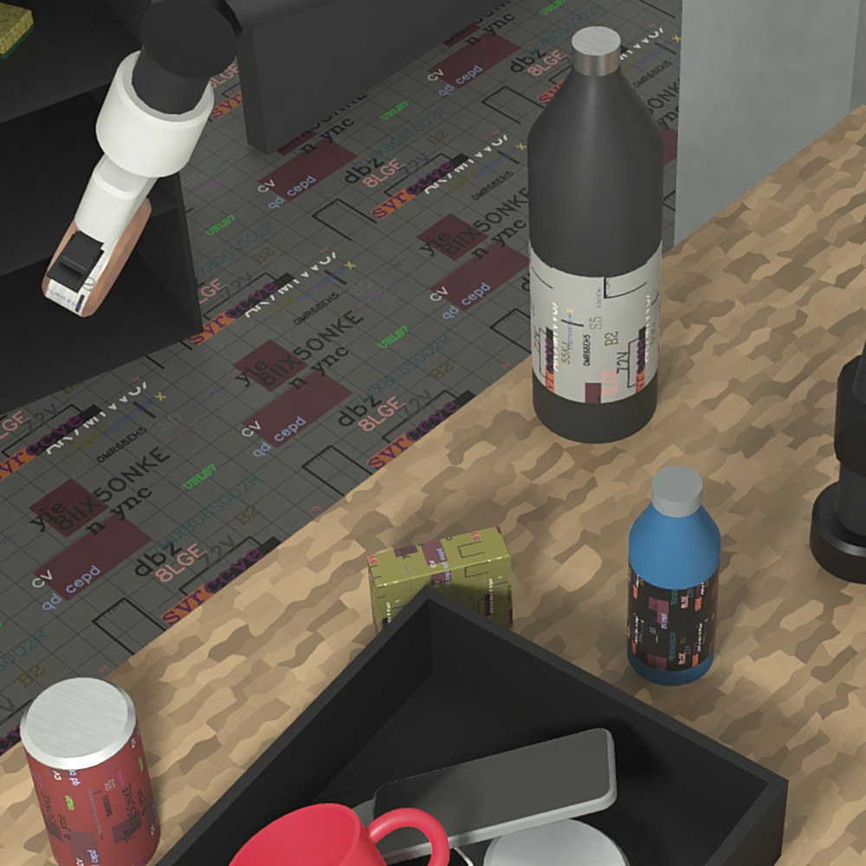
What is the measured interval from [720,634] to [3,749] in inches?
45.24

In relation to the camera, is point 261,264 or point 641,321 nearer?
point 641,321

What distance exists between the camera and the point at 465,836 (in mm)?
1360

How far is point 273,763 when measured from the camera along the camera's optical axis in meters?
1.405

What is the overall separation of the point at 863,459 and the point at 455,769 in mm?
323

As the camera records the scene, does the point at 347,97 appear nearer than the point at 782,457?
No

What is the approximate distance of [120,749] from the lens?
4.464 feet

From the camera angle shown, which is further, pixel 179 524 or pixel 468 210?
pixel 468 210

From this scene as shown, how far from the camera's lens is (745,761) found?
138.7 cm

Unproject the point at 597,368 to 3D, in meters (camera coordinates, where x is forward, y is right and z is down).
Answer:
(1.624, 0.111, -0.043)

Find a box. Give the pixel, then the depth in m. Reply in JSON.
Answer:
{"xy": [446, 571], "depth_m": 1.506}

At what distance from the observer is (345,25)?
313.6 cm

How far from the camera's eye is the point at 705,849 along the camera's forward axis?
1432mm

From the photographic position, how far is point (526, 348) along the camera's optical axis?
2.878m

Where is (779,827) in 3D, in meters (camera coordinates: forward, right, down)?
(1.402, 0.202, 0.229)

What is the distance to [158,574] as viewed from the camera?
2652 millimetres

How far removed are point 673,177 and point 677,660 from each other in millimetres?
1661

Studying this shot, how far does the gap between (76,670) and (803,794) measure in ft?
4.120

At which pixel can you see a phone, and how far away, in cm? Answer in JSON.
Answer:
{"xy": [502, 793], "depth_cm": 138.1}
